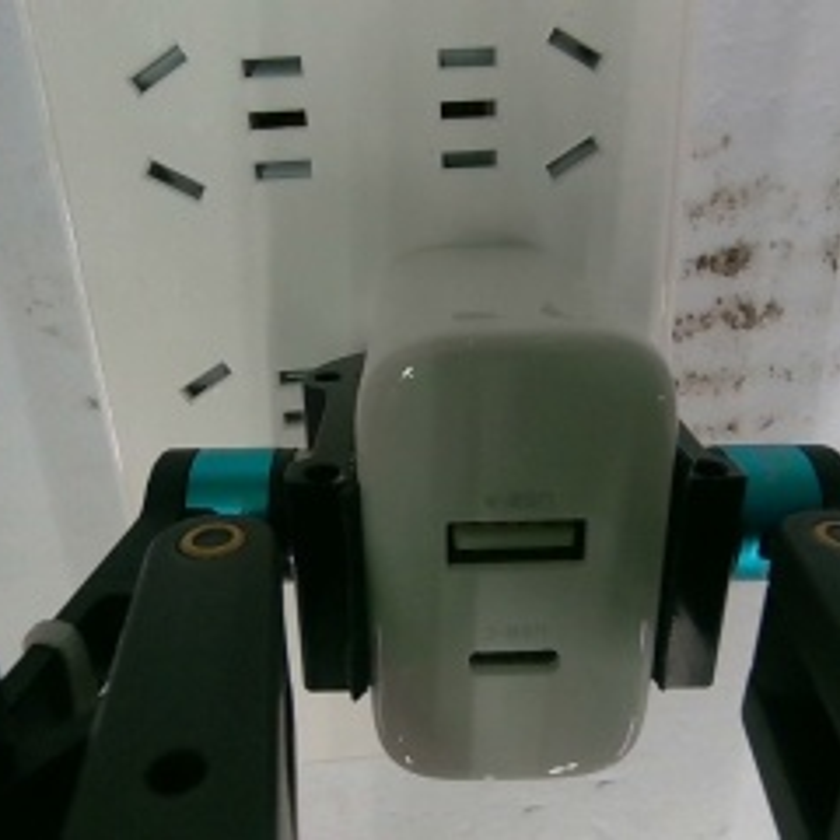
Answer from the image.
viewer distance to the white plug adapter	7.5 centimetres
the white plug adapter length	6.7 centimetres
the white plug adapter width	3.1 centimetres
